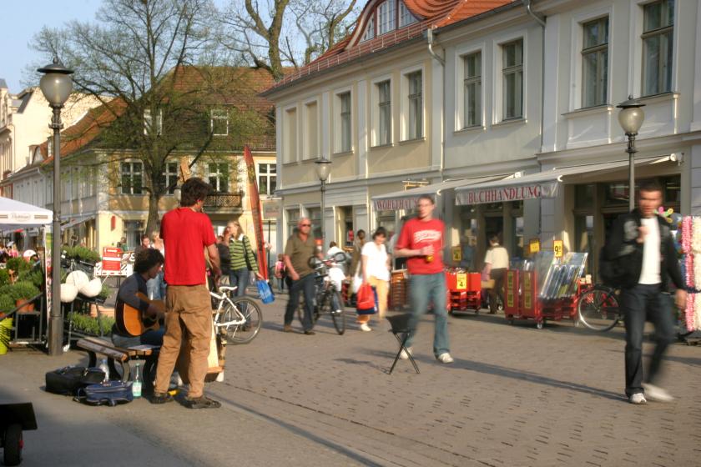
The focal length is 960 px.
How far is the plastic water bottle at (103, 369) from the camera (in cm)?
884.4
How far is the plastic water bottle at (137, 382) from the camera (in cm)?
865.6
